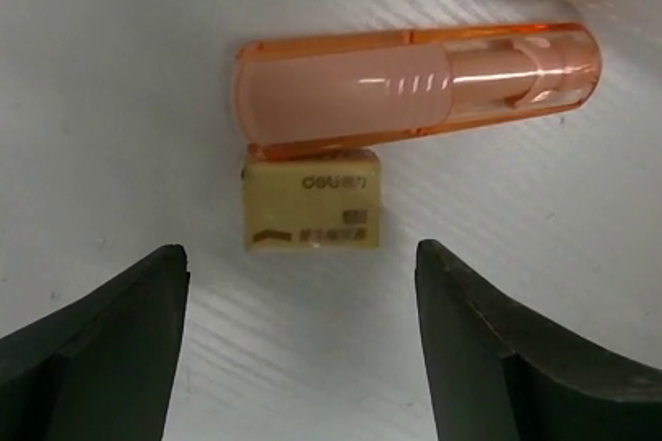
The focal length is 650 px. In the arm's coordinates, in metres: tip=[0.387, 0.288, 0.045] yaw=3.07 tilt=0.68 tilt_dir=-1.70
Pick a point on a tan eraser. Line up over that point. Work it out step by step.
Tan eraser: at (313, 200)
Where the gripper would land: (300, 250)
Offset right in the picture ≈ 0.003 m
Offset up in the picture ≈ 0.012 m
Picture right, in the arm's axes = (cos(yaw), sin(yaw)) = (cos(3.07), sin(3.07)) = (-0.997, 0.072)
Picture up, in the arm's axes = (-sin(yaw), cos(yaw)) = (-0.072, -0.997)
Move = offset right * picture right + offset up * picture up = 0.003 * (-0.997, 0.072) + 0.012 * (-0.072, -0.997) = (-0.004, -0.012) m
Target = tip + move = (0.387, 0.288) + (-0.004, -0.012) = (0.383, 0.276) m
Distance to move = sqrt((-0.004)^2 + (-0.012)^2) = 0.013 m
Already lined up (within 0.02 m)? 0.013 < 0.02, so yes
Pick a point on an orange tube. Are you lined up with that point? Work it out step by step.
Orange tube: at (418, 83)
Where the gripper would land: (300, 250)
Offset right in the picture ≈ 0.026 m
Offset up in the picture ≈ 0.039 m
Picture right, in the arm's axes = (cos(yaw), sin(yaw)) = (cos(3.07), sin(3.07)) = (-0.997, 0.072)
Picture up, in the arm's axes = (-sin(yaw), cos(yaw)) = (-0.072, -0.997)
Move = offset right * picture right + offset up * picture up = 0.026 * (-0.997, 0.072) + 0.039 * (-0.072, -0.997) = (-0.029, -0.037) m
Target = tip + move = (0.387, 0.288) + (-0.029, -0.037) = (0.358, 0.251) m
Distance to move = sqrt((-0.029)^2 + (-0.037)^2) = 0.047 m
Lined up (within 0.02 m)? 0.047 >= 0.02, so no
